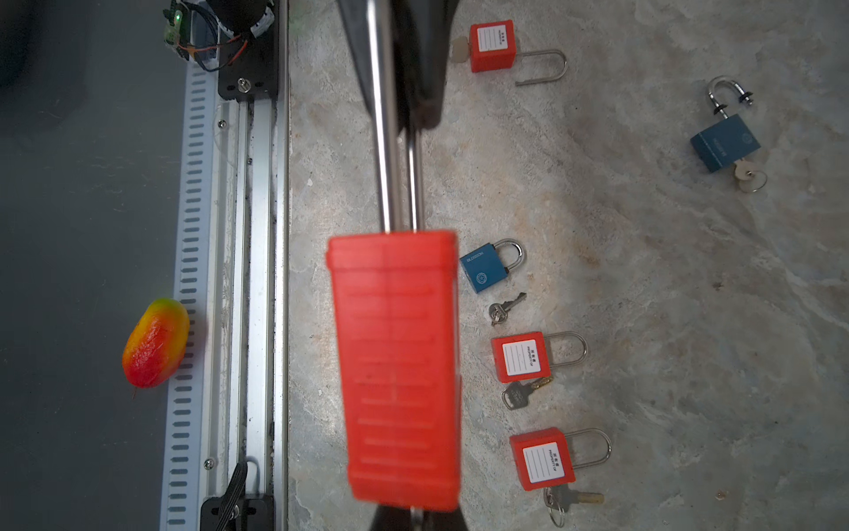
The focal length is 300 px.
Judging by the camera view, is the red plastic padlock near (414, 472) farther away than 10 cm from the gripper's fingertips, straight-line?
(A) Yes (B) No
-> (B)
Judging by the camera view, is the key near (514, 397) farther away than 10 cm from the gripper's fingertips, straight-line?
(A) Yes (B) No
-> (A)
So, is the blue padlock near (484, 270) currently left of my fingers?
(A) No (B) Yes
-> (A)
